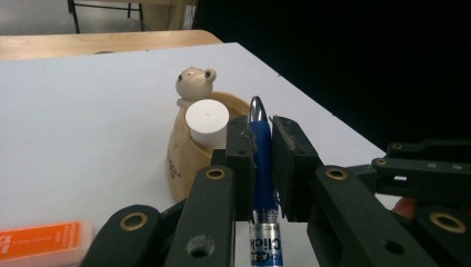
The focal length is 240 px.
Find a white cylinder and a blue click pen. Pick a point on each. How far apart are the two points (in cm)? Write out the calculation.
White cylinder: pixel (206, 119), depth ≈ 14.9 cm
Blue click pen: pixel (261, 161), depth ≈ 9.0 cm
Offset across the image ≈ 3.4 cm
Depth offset = 14.9 - 9.0 = 5.9 cm
Total distance = √(offset across the image² + depth offset²) = √(3.4² + 5.9²) = 6.8 cm
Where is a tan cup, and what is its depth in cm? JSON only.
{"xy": [181, 161], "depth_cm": 17.3}
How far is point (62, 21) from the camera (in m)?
1.692
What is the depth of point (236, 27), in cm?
123.1
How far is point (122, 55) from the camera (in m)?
0.349
